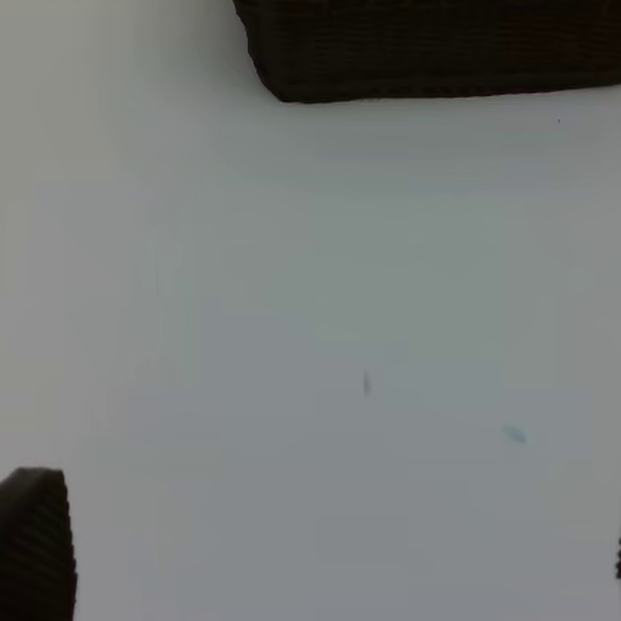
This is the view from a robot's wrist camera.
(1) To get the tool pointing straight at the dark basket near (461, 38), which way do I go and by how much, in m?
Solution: 0.077 metres right and 0.003 metres up
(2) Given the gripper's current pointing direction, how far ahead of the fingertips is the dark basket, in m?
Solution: 0.411 metres
